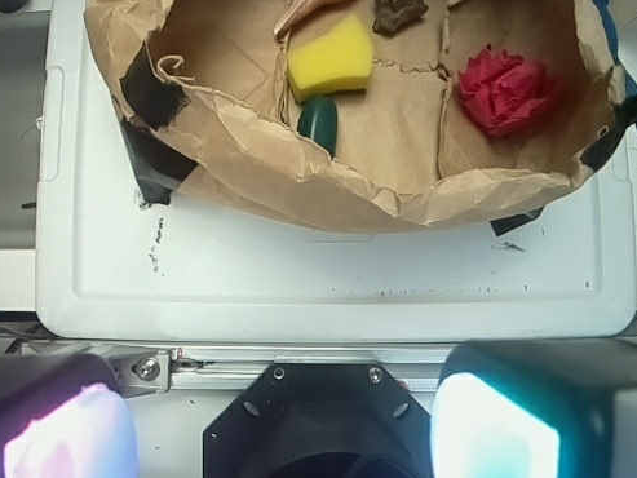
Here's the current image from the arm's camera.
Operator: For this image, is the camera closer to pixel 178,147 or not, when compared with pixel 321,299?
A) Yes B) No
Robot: A
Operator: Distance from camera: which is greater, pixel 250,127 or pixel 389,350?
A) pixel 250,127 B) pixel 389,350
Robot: B
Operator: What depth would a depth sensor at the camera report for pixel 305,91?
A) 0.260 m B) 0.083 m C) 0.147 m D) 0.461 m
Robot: A
